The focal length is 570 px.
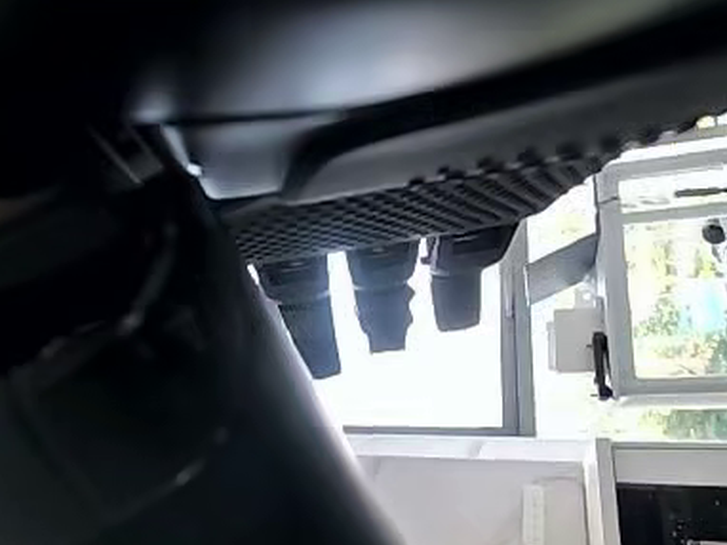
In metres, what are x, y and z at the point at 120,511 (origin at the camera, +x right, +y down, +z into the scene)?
(-0.025, 0.025, 0.056)

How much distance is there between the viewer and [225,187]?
73 millimetres

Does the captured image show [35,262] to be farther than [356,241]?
No

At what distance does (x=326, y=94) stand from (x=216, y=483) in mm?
43

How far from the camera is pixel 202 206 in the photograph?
6.3 cm

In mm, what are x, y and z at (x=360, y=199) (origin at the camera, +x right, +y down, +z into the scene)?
(-1, -11, 91)

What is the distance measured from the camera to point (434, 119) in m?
0.07

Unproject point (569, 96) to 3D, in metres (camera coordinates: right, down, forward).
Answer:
(0.023, -0.019, 0.069)

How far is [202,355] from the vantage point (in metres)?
0.06

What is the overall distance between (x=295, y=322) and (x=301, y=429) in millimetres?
84

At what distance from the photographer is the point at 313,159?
71 millimetres

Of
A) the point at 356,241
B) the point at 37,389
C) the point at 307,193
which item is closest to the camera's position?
the point at 37,389

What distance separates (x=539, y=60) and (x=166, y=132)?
40mm

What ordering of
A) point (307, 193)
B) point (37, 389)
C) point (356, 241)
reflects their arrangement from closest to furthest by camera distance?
point (37, 389) < point (307, 193) < point (356, 241)

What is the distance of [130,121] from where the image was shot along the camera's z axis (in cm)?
5.8

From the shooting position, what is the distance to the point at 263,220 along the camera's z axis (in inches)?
3.56

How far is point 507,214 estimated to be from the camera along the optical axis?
10.3 centimetres

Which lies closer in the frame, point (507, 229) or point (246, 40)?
point (246, 40)

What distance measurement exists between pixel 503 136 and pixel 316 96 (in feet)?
0.08

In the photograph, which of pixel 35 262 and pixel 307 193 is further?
pixel 307 193

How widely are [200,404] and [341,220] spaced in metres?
0.05

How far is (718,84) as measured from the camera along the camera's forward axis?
0.233ft
